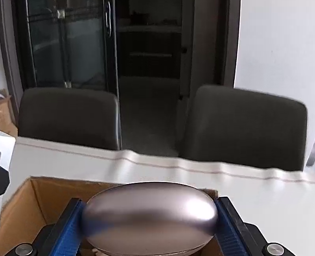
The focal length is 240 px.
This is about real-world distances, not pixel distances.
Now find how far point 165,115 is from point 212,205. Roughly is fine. 93 in
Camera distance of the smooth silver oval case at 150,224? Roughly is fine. 4 in
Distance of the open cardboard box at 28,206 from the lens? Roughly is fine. 10 in
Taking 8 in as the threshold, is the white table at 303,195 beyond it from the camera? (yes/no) yes
